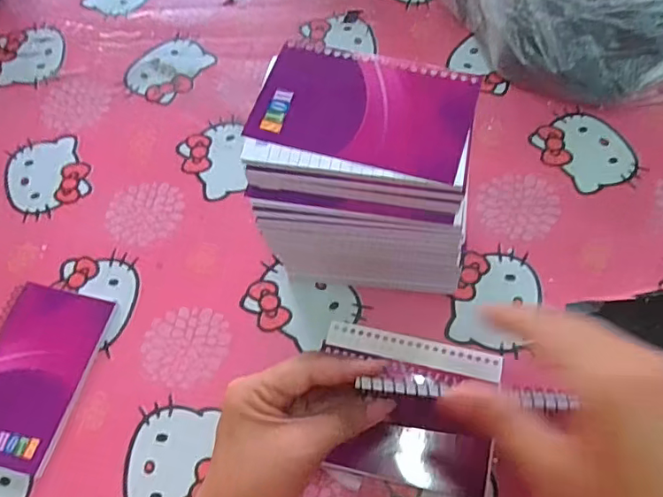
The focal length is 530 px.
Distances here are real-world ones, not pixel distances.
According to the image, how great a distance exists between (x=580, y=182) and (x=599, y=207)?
26mm

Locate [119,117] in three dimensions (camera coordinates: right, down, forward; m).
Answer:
(-0.203, -0.126, 0.523)

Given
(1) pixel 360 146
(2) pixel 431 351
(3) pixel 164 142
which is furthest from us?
(3) pixel 164 142

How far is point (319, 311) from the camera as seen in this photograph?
0.414 m

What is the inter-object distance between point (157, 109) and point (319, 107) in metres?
0.260

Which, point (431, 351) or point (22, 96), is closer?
point (431, 351)

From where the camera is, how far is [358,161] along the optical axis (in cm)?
30.9

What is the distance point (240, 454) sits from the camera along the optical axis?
0.283 meters

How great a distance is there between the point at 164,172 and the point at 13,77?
8.33 inches

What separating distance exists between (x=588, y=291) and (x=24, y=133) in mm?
523

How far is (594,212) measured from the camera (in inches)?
16.78

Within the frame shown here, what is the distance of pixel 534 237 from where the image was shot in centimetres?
42.3

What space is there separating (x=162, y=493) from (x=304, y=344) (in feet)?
0.455

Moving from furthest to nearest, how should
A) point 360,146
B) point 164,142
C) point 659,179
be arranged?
point 164,142
point 659,179
point 360,146

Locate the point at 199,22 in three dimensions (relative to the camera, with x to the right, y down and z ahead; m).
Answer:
(-0.138, -0.239, 0.570)

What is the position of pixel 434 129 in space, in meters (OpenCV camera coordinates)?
(0.060, -0.070, 0.308)

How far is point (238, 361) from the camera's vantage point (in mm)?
404

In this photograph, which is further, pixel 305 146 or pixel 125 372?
pixel 125 372

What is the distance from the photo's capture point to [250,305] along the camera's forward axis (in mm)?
423

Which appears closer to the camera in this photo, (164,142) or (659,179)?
(659,179)

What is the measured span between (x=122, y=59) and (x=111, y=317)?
0.277 meters

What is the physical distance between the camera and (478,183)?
44.6 cm

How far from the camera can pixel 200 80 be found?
533 mm
